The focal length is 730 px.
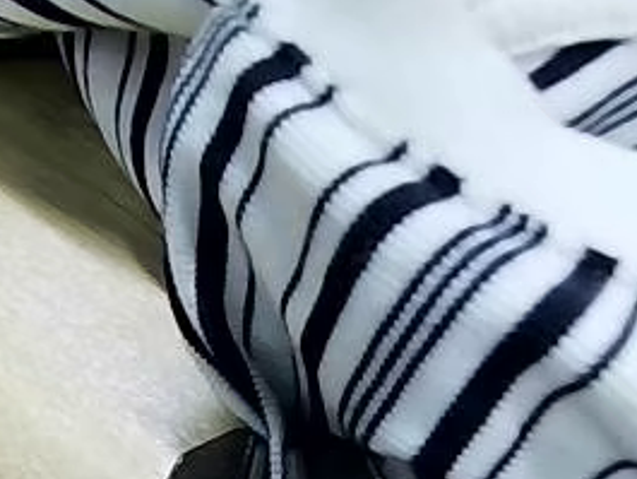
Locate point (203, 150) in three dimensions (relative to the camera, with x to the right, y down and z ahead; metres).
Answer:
(-0.014, -0.011, 0.095)

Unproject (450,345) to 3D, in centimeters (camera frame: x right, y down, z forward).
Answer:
(1.4, 1.1, 7.6)

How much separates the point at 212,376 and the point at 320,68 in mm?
44

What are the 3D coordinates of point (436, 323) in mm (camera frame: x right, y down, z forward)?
(12, 9, 77)

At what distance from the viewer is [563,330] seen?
0.073m

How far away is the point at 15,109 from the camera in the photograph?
149 mm

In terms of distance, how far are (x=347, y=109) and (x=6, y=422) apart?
66 mm

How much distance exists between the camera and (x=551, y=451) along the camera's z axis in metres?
0.075

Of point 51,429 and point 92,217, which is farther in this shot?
point 92,217

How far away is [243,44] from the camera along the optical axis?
9.3cm

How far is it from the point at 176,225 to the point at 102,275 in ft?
0.095

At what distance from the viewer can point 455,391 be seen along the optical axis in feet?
0.250

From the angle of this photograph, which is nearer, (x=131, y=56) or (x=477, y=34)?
(x=477, y=34)

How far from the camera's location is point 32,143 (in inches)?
5.61

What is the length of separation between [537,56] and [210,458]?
0.231 ft

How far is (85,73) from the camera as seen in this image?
13.7cm

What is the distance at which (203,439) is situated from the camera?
3.95 inches

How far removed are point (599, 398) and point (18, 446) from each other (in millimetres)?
79

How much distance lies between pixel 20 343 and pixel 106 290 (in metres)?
0.016

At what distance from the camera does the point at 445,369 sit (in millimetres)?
77
